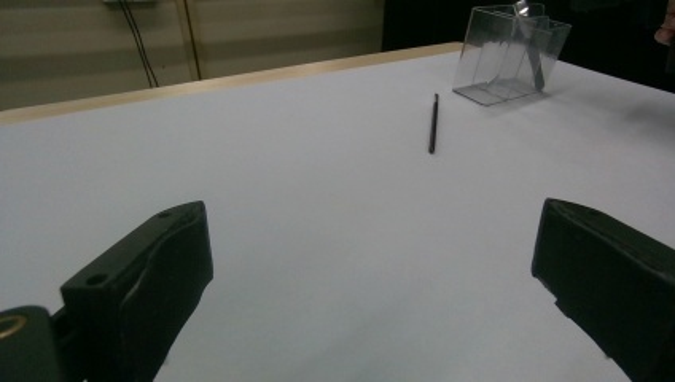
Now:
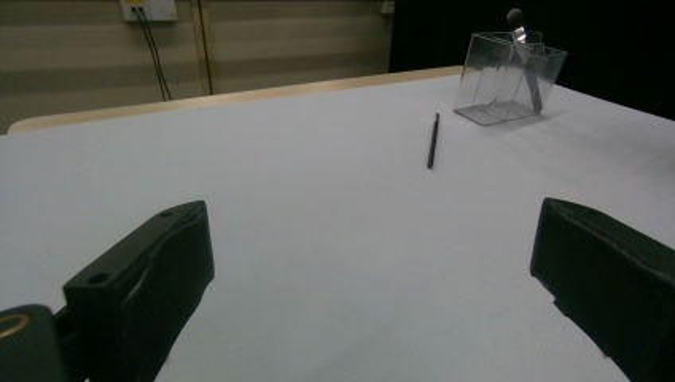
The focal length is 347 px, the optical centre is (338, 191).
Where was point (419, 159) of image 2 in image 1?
[419, 145]
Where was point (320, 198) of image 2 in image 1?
[317, 190]
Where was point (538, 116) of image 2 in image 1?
[541, 94]
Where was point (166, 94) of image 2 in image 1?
[152, 80]
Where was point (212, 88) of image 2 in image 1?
[200, 72]
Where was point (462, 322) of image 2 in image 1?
[472, 322]
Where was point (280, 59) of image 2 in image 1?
[270, 39]
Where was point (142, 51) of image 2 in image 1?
[124, 34]
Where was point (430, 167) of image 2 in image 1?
[432, 153]
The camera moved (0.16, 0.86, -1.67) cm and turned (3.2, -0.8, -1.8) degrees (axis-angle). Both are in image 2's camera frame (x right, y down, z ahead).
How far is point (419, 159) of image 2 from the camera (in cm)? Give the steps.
Match in image 1: (419, 145)
Lens distortion: small
Corrected for the turn = (419, 145) rotated by (-3.2, 0.8, 1.8) degrees = (425, 167)
Disparity in y = 167 - 159 = 8 px, too small to triangulate
Depth ≈ 35.9 cm
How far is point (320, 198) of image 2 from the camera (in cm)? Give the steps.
Match in image 1: (317, 190)
Lens distortion: small
Corrected for the turn = (317, 190) rotated by (-3.2, 0.8, 1.8) degrees = (322, 209)
Disparity in y = 209 - 198 = 11 px
Pixels from centre = 209 - 191 = 18 px
Depth = (focal length · move down - pixels from centre · move ahead) / disparity = (347 · 0.86 - 18 · (-1.67)) / 11 = (298.42 - (-30.06)) / 11 = 328.48 / 11 = 29.9 cm
